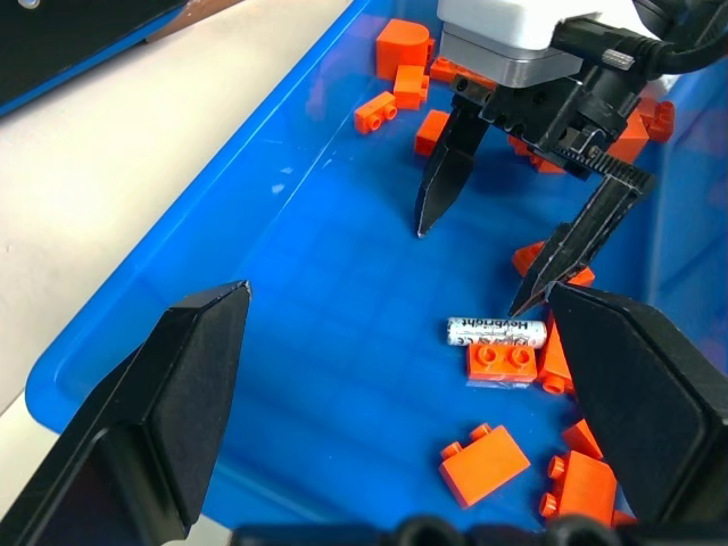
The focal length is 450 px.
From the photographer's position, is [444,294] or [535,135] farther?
[444,294]

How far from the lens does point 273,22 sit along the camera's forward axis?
37.0 centimetres

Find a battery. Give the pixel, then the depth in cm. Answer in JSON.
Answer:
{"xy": [495, 332], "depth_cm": 19.9}

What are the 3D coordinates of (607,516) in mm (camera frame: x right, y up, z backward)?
(87, -87, -159)

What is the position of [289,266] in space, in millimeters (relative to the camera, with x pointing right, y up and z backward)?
(-39, 5, -236)

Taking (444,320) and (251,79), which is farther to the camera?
(251,79)

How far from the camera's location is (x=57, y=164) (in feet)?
0.920

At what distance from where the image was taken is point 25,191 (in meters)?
0.268

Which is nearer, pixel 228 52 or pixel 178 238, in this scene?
pixel 178 238

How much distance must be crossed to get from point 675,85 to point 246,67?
0.959 feet

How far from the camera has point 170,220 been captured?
182 mm

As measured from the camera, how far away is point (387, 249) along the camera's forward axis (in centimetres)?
24.0

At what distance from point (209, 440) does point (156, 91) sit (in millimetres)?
316

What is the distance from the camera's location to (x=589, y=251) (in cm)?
18.5

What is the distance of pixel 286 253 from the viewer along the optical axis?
240 millimetres

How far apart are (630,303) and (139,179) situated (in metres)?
0.275

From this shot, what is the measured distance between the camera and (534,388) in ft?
0.652

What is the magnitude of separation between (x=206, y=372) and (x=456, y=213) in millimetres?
199
